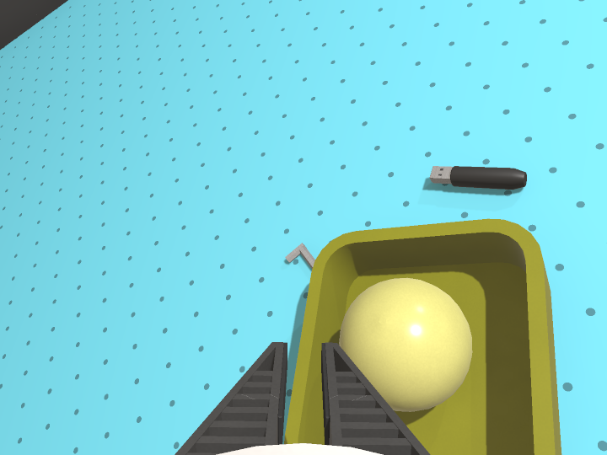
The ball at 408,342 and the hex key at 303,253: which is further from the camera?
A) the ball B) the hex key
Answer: B
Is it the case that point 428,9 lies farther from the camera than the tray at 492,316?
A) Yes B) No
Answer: A
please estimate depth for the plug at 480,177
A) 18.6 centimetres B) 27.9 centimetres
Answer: B
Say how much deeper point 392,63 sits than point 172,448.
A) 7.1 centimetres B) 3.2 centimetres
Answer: A
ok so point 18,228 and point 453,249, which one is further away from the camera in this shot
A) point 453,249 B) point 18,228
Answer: B
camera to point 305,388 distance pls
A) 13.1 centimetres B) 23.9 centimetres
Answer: B
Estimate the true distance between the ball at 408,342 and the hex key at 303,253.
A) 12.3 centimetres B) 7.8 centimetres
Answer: A
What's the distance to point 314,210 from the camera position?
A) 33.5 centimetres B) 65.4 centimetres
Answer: A
